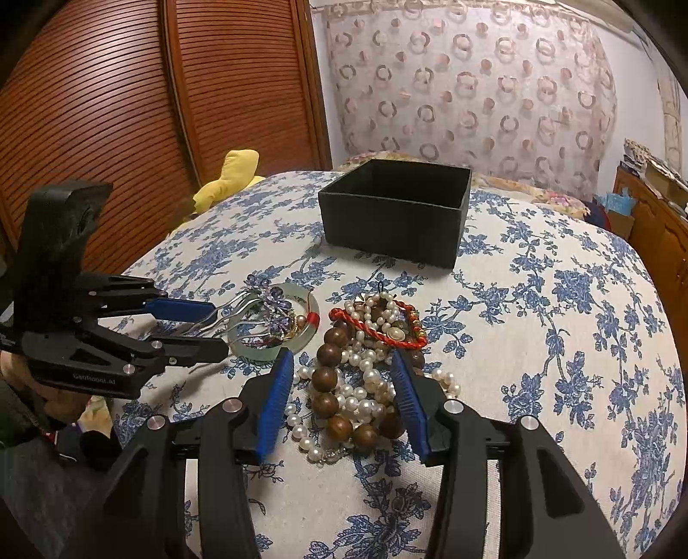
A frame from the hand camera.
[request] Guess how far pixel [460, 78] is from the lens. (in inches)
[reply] 51.5
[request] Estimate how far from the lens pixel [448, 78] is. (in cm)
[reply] 135.6
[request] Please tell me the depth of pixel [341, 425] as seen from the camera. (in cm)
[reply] 11.4
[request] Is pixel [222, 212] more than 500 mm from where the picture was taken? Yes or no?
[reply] no
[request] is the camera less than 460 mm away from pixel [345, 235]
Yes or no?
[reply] yes
